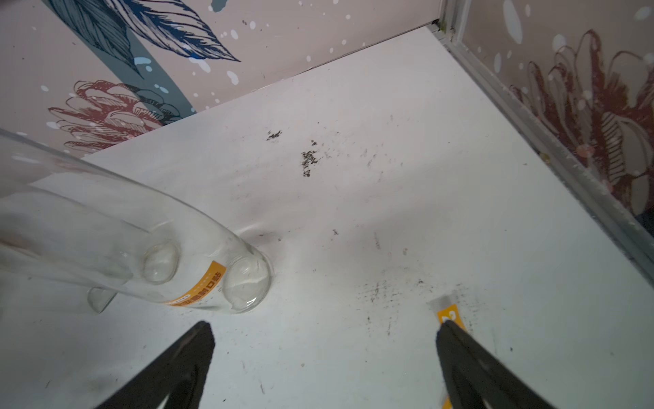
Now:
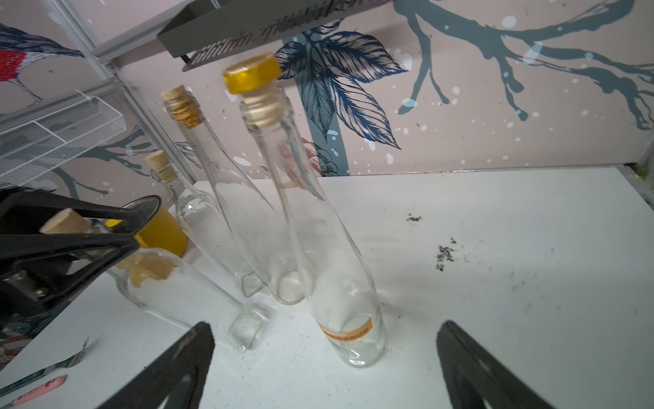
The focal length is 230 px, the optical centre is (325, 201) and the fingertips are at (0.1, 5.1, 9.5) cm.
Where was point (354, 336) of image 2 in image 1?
[204, 290]
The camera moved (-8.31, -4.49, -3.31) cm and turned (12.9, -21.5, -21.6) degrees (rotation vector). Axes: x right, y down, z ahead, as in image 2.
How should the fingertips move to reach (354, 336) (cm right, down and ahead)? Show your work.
In image 1: (204, 290)
Lens distortion: small
Without the rotation = (204, 290) rotated by (-12.9, 21.5, 21.6) degrees = (261, 302)
Disparity in x = 261 - 354 = -93 px
Pixels from centre = 261 - 325 = -64 px
Depth = (focal length * move right - pixels from centre * move ahead) / disparity = (230 * (-8.31) - (-64) * (-3.31)) / (-93) = (-1911.3 - 211.84) / (-93) = -2123.14 / (-93) = 22.8 cm
Right of the camera ~ 2.9 cm
Down from the camera ~ 12.5 cm
Offset = (right, down, depth) - fingertips = (2.9, 12.5, 22.8) - (0.1, 5.1, 9.5) = (2.8, 7.4, 13.3) cm
Would the fingertips close on that exact spot? no
